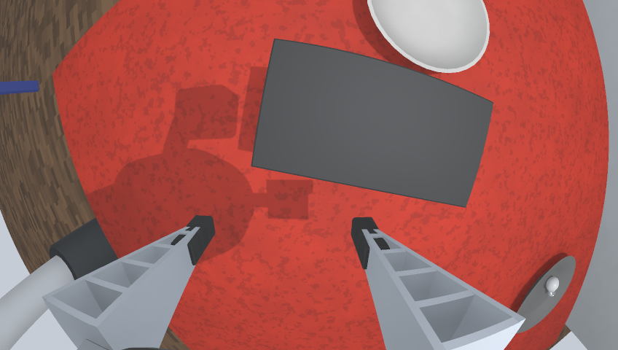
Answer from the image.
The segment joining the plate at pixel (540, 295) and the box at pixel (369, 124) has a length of 17.3 in.
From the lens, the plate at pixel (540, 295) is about 9.1 in away.
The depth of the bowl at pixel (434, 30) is 6.1 in.
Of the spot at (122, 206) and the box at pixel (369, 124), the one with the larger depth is the spot at (122, 206).
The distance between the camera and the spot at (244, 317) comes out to 9.3 in.
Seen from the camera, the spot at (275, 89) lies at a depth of 3.9 in.
